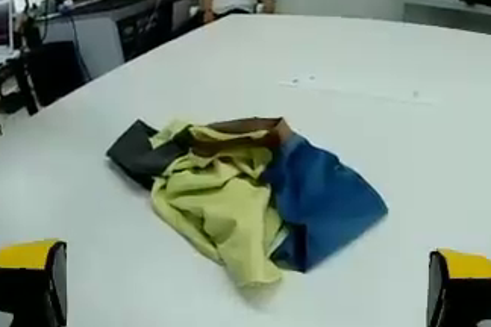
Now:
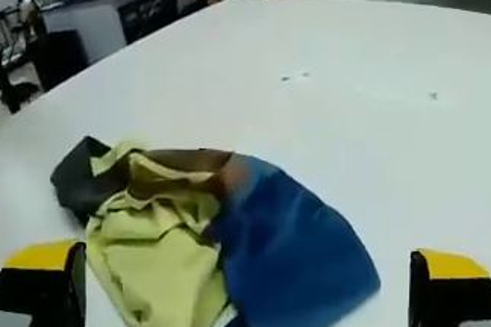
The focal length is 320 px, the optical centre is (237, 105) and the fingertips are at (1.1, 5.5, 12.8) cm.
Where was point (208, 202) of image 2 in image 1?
[262, 153]
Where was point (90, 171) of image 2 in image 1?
[149, 145]
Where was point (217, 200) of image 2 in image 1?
[270, 151]
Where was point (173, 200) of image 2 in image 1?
[232, 157]
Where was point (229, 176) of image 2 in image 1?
[282, 131]
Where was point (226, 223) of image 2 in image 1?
[275, 171]
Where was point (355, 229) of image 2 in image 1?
[364, 178]
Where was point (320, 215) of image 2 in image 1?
[338, 169]
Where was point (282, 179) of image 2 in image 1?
[307, 147]
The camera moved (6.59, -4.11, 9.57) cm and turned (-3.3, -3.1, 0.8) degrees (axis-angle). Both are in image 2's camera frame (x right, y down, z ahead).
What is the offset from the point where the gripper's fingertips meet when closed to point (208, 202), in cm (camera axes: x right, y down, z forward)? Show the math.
In image 1: (262, 153)
Lens distortion: small
Without the rotation = (262, 153) rotated by (3.3, 3.1, -0.8) degrees = (280, 134)
Shift in x = 280 - 208 = 72 px
Pixels from centre = 280 - 237 = 43 px
Depth = (focal length * move right - pixels from centre * move ahead) / shift = (320 * 6.59 - 43 * 9.57) / 72 = (2108.8 - 411.51) / 72 = 1697.29 / 72 = 23.6 cm
Right of the camera ≈ -2.2 cm
Down from the camera ≈ 7.4 cm
Offset = (right, down, depth) - fingertips = (-2.2, 7.4, 23.6) - (1.1, 5.5, 12.8) = (-3.3, 1.9, 10.8) cm
If I closed now, would that point be between the fingertips? no
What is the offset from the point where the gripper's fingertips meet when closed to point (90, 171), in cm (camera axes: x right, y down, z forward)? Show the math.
In image 1: (149, 145)
Lens distortion: too large to triangulate
Depth ≈ 31.2 cm
Right of the camera ≈ -15.8 cm
Down from the camera ≈ 7.2 cm
Offset = (right, down, depth) - fingertips = (-15.8, 7.2, 31.2) - (1.1, 5.5, 12.8) = (-16.9, 1.7, 18.4) cm
If I closed now, would that point be between the fingertips? no
